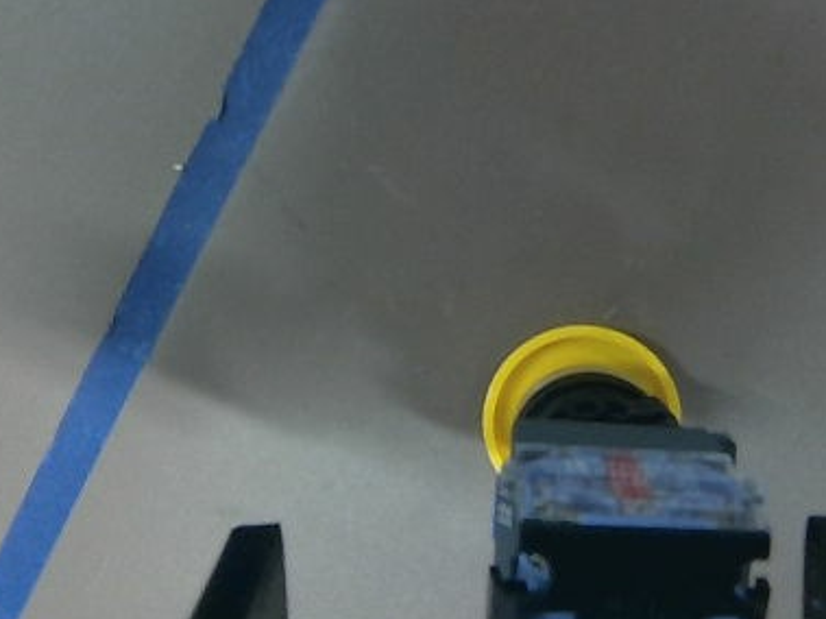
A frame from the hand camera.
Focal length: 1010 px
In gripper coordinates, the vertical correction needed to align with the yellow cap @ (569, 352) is 22 millimeters up.
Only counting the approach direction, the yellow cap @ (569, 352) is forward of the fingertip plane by 40 millimeters.
